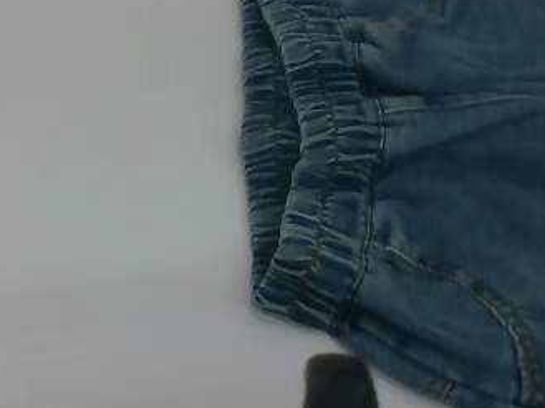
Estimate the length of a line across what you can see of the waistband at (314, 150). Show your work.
Actual span ~ 7.0 cm
Endpoints: (242, 151), (381, 150)
Apparent span = sqrt((381 - 242)**2 + (151 - 150)**2) = 139 px
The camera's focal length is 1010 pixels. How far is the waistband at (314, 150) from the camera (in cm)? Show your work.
Distance = focal length * actual span / apparent span = 1010 * 7.0 / 139 = 50.9 cm
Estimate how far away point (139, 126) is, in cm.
52.9
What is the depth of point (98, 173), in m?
0.511
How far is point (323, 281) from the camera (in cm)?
47.2
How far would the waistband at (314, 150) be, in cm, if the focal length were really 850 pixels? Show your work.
Distance = focal length * actual span / apparent span = 850 * 7.0 / 139 = 42.8 cm
